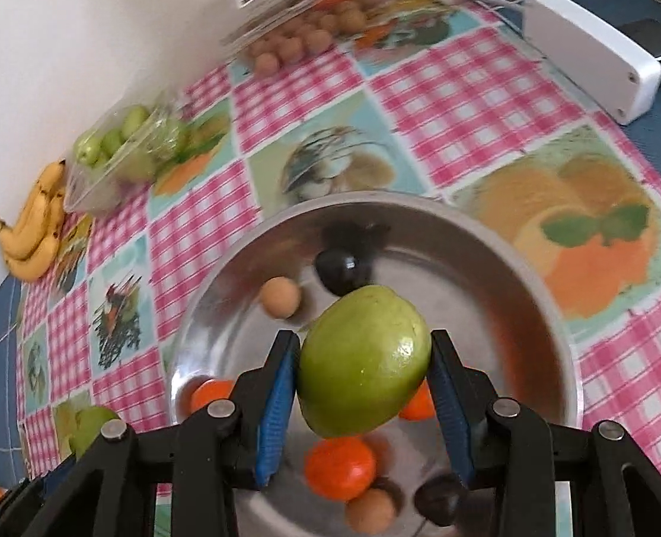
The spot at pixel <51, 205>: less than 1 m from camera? Yes.
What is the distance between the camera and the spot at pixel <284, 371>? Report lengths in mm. About 102 mm.
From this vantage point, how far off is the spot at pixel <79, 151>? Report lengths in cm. About 36.2 cm.
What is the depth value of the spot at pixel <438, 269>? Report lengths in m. About 0.195 m.
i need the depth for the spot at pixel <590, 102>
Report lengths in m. About 0.187 m.
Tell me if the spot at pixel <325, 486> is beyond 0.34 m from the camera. No.
